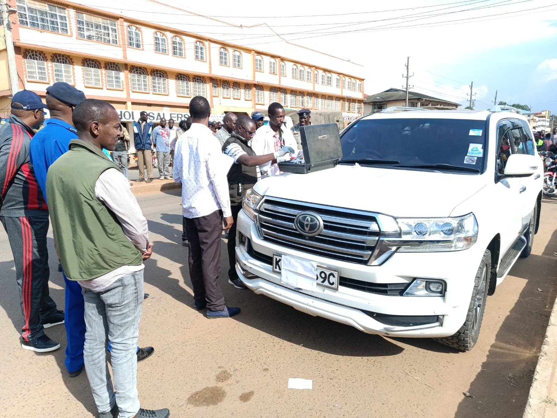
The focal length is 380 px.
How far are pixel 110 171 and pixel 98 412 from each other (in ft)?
5.14

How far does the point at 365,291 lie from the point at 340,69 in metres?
53.7

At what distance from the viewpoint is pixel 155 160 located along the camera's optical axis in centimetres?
2255

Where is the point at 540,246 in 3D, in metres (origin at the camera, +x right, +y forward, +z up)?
(4.24, 6.18, -0.61)

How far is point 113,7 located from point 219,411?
1245 inches

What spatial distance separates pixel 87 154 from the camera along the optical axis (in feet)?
6.90

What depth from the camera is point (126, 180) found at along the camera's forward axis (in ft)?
6.86

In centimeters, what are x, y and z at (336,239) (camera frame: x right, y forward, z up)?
(42, 279, -22)

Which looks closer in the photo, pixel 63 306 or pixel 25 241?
pixel 25 241

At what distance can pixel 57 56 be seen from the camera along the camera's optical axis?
1001 inches

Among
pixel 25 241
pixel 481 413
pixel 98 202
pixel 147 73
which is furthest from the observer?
pixel 147 73

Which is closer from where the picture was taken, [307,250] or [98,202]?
[98,202]

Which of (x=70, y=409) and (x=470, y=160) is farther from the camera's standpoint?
(x=470, y=160)

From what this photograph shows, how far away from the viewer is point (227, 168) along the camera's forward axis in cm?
421

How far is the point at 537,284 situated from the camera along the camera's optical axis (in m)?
4.65

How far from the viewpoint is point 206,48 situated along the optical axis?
33812 mm

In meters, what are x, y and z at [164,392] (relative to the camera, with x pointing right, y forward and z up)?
(-0.80, 2.67, -1.28)

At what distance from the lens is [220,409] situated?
8.21 feet

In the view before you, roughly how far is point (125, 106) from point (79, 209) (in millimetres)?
29640

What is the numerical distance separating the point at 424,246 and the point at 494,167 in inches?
57.3

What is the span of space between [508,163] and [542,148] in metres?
13.7

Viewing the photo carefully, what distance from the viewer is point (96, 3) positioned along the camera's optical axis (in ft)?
86.9

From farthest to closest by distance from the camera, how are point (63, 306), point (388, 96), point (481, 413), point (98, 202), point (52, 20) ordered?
point (388, 96) > point (52, 20) > point (63, 306) > point (481, 413) > point (98, 202)
